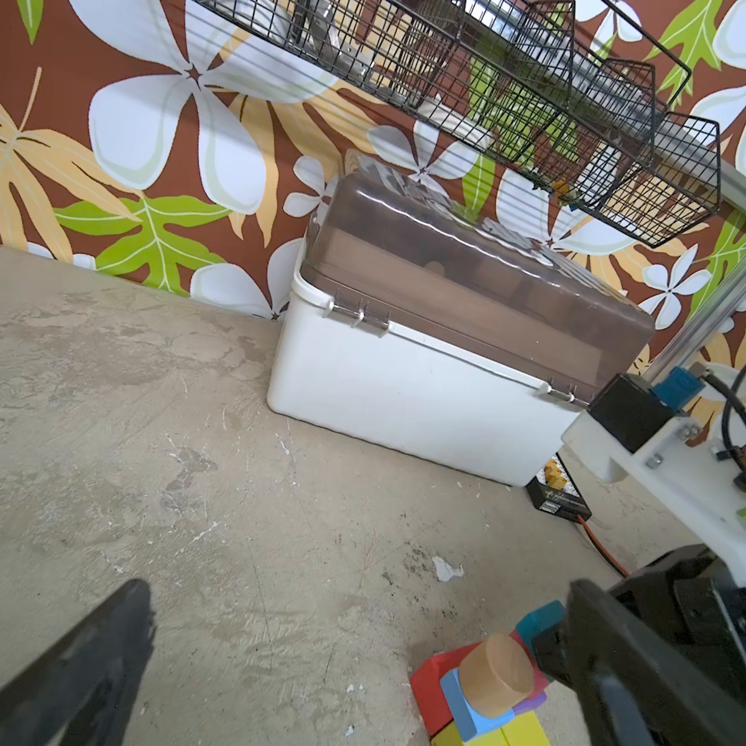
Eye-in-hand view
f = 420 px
what's the side-to-side gap from the fingers to the blue block at x=544, y=617
Answer:
right by 108 millimeters
what's the side-to-side gap from the fingers to the brown lid at x=462, y=281
Answer:
right by 91 millimeters
Looking through the gripper camera, what's the vertical distance between the gripper's aim line and the blue block at x=544, y=617?
Answer:
down by 137 millimeters
remaining gripper advance to the brown lid at x=462, y=281?
Answer:
~279 millimeters
The blue block at x=544, y=617 is how far from the camera?
Answer:
~237 millimeters
